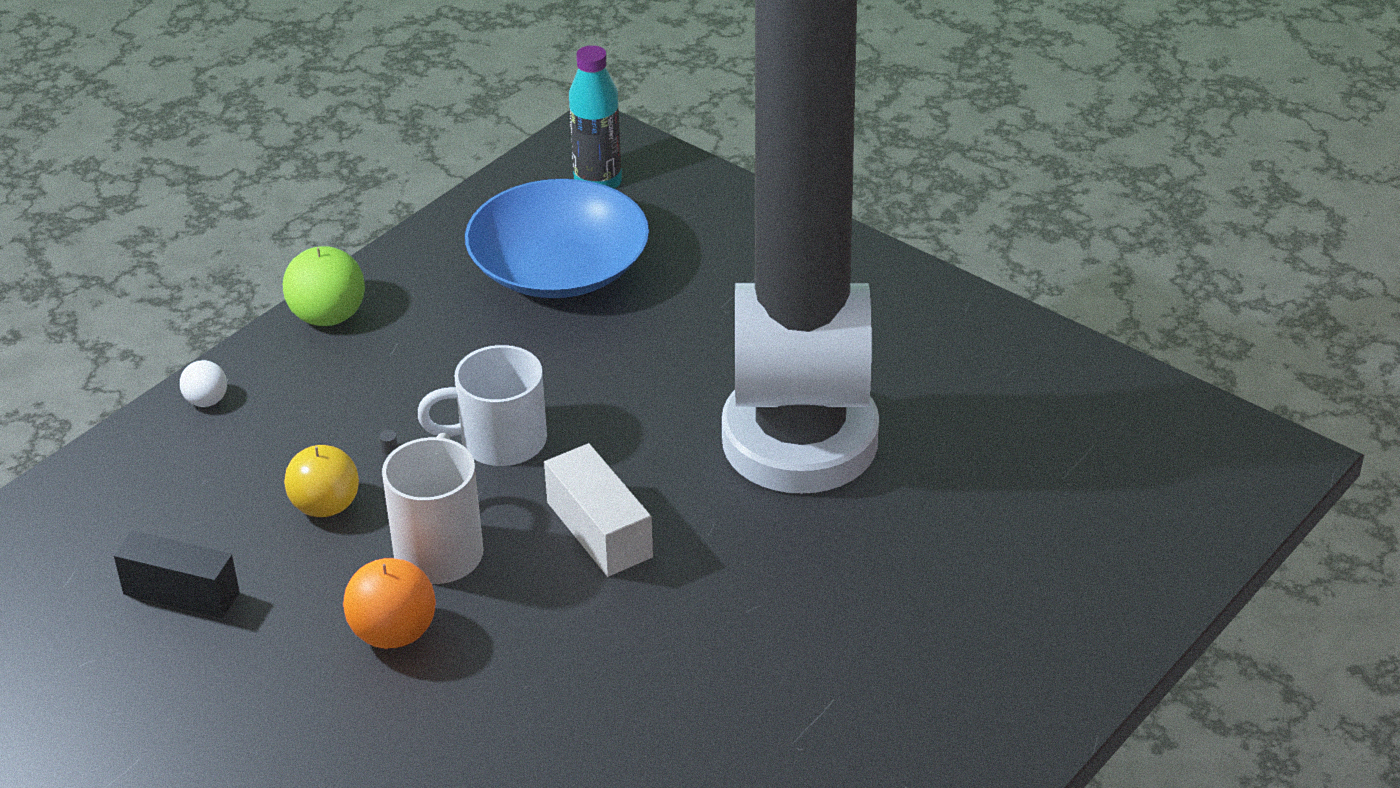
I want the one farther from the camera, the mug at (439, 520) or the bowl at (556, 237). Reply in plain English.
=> From the camera's viewpoint, the farther of the mug at (439, 520) and the bowl at (556, 237) is the bowl.
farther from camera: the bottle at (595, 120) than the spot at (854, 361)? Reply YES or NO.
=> YES.
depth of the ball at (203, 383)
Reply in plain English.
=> The distance from the camera to the ball at (203, 383) comes out to 2.14 m.
